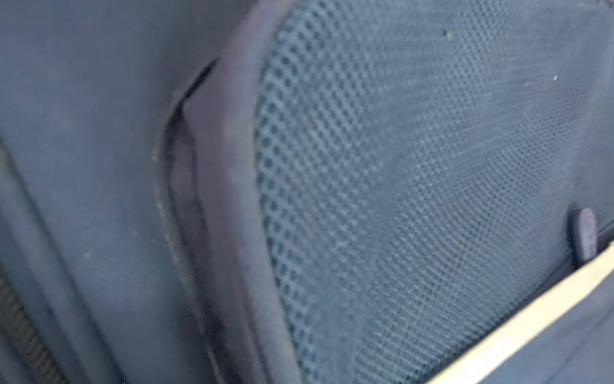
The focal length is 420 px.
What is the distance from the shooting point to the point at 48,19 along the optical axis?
8.4 centimetres

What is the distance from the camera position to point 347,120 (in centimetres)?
7.5

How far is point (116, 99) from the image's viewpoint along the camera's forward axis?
8.6 centimetres

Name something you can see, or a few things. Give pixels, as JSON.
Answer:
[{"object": "mesh pocket", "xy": [415, 183]}]

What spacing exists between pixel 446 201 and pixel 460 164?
10 millimetres

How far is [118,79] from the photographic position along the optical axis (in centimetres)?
8.7

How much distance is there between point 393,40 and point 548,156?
0.290 feet

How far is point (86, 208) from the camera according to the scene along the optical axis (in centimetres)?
8.0

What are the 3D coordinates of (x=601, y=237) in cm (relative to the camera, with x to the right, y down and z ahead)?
(12.2, 1.8, 16.9)

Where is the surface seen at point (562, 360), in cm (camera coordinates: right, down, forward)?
(9.0, 5.6, 14.0)

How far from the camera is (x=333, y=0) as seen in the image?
72mm

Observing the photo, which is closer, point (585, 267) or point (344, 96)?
point (344, 96)

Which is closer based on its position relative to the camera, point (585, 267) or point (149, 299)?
point (149, 299)

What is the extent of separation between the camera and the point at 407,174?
0.300ft

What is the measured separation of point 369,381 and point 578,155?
0.122m

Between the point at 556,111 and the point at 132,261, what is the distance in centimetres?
13.9

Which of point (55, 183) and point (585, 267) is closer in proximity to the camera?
point (55, 183)

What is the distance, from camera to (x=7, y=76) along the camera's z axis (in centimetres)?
7.9
